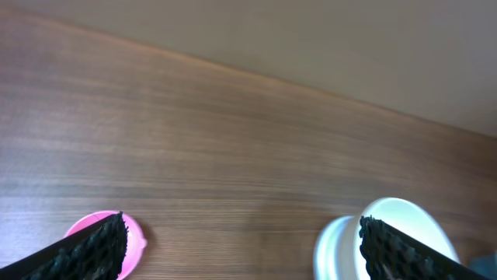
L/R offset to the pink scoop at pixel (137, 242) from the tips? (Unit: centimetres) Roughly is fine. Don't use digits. Left twelve centimetres.
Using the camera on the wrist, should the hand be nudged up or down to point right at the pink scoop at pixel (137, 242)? Down.
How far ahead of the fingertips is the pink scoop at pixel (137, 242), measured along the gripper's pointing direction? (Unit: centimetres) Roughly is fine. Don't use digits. Thirteen centimetres.
